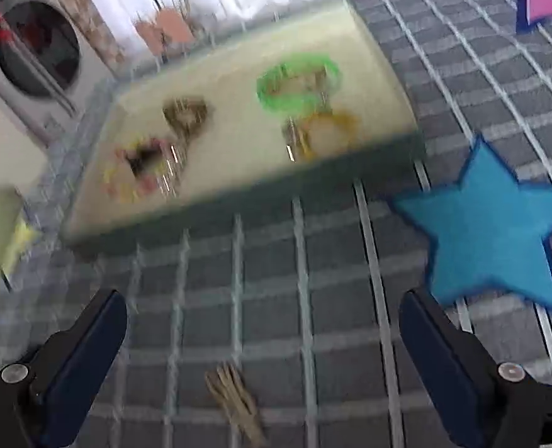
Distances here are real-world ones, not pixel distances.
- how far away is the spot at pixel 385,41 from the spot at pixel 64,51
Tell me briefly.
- Best guess: 166.9 centimetres.
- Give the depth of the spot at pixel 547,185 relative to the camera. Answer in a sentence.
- That's 19.7 centimetres.
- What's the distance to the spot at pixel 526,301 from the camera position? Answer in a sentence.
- The depth is 17.1 centimetres.
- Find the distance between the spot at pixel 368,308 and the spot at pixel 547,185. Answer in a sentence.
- I'd say 13.6 centimetres.
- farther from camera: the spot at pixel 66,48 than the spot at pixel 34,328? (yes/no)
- yes
